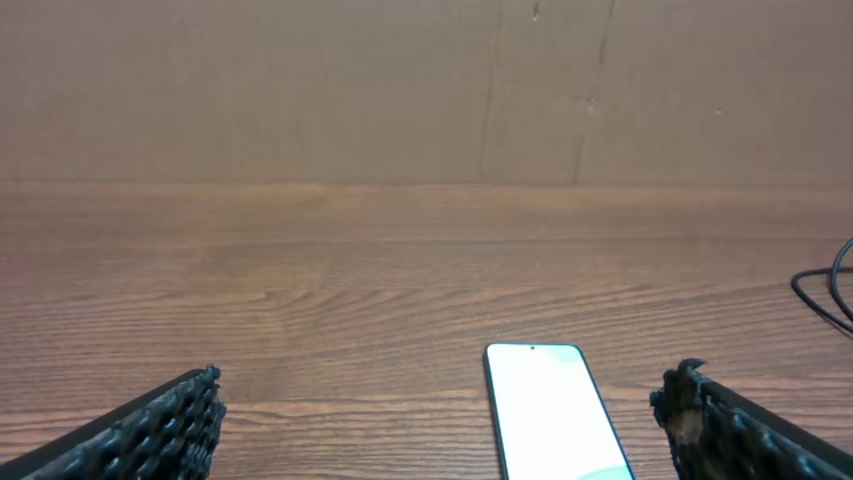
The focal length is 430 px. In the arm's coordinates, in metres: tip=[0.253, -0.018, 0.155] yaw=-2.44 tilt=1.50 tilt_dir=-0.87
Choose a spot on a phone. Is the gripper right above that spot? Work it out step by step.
Phone: at (557, 442)
Where the gripper would land: below the picture
Gap right in the picture ≈ 0.093 m
Gap up in the picture ≈ 0.106 m
Picture right, in the arm's axes = (cos(yaw), sin(yaw)) = (cos(-2.44), sin(-2.44)) = (-0.764, -0.645)
Picture up, in the arm's axes = (-sin(yaw), cos(yaw)) = (0.645, -0.764)
Move = gap right × picture right + gap up × picture up = 0.093 × (-0.764, -0.645) + 0.106 × (0.645, -0.764) = (-0.003, -0.141) m
New position = tip + move = (0.253, -0.018) + (-0.003, -0.141) = (0.250, -0.159) m
Distance to move = √((-0.003)² + (-0.141)²) = 0.141 m
Lined up (within 0.02 m)? 0.141 ≥ 0.02, so no
